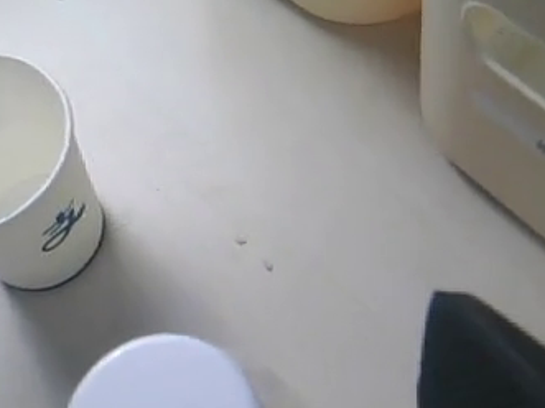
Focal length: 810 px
Guess how far point (86, 242) is from the lens.
A: 23 centimeters B: 33 centimeters
B: 33 centimeters
Roughly how far is point (310, 273) from point (514, 66) in the actual scene?
A: 9 centimeters B: 13 centimeters C: 19 centimeters D: 6 centimeters
B: 13 centimeters
Depth check: is point (269, 318) in front of point (121, 79) from the camera's point of view?
A: Yes B: No
A: Yes
Checking: how far is point (121, 79) from point (262, 139)?
A: 14 centimeters B: 5 centimeters C: 8 centimeters D: 23 centimeters
C: 8 centimeters
How far back from the lens is point (445, 278)?
A: 33 centimeters B: 21 centimeters C: 53 centimeters D: 85 centimeters
A: 33 centimeters
Please compute the straight-line distance between point (86, 242) and point (269, 318).
A: 4 centimeters B: 15 centimeters C: 8 centimeters D: 27 centimeters
C: 8 centimeters
